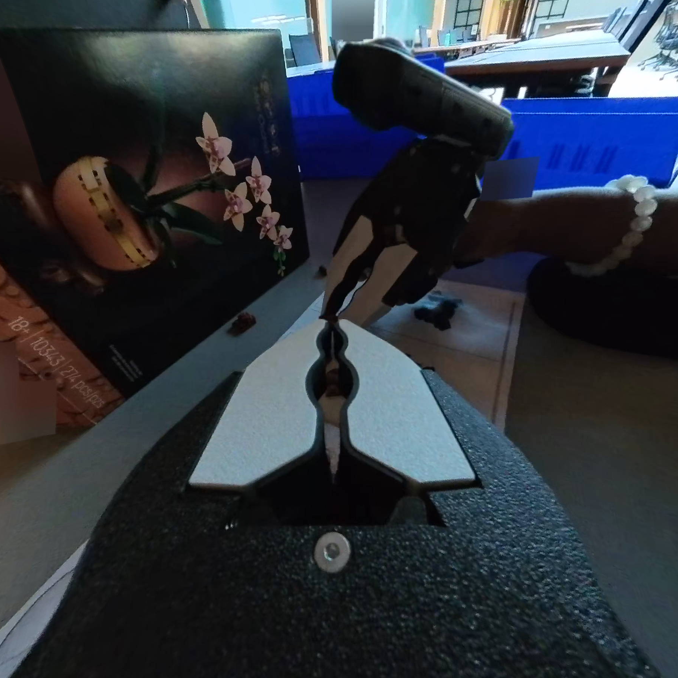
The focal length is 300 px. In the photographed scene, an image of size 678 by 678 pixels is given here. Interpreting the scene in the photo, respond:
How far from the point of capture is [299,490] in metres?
0.071

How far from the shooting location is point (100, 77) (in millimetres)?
151

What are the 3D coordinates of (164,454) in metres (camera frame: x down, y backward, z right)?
(0.027, -0.070, -0.041)

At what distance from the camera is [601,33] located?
94.68 inches

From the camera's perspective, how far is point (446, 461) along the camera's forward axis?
2.68 inches

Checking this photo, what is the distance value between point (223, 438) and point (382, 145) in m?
0.600

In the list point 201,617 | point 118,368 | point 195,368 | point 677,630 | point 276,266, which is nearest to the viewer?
point 201,617

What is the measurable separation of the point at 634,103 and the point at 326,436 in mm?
614

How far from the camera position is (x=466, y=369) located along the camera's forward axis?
22.1 centimetres

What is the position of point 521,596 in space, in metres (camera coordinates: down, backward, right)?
(0.038, -0.044, 0.027)

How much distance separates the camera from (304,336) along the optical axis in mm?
114

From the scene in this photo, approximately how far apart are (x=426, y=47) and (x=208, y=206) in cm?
660.8

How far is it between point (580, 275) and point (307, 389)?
0.283 metres

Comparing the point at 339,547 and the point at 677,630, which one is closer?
the point at 339,547

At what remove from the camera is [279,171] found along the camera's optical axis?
0.273m

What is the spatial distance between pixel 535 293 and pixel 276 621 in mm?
302

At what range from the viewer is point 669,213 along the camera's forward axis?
0.209m

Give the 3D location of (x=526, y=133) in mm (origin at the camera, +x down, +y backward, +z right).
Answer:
(-228, -343, 208)

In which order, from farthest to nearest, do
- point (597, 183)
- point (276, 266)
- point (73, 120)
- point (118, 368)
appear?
1. point (597, 183)
2. point (276, 266)
3. point (118, 368)
4. point (73, 120)

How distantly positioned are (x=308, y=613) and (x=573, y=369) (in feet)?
0.796

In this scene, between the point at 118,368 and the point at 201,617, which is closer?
the point at 201,617

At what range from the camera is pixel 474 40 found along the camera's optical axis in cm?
494.4
